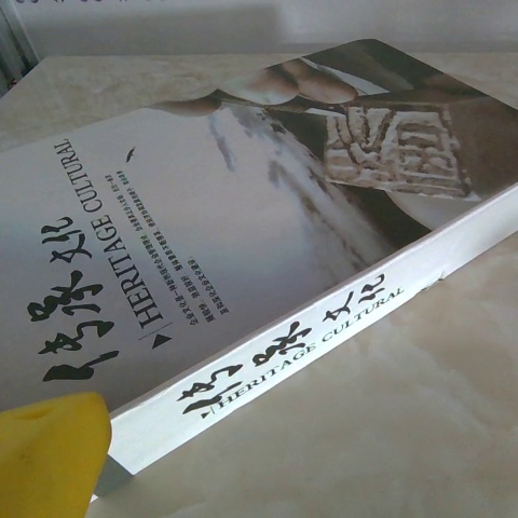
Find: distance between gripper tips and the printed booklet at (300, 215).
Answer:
10.2 cm
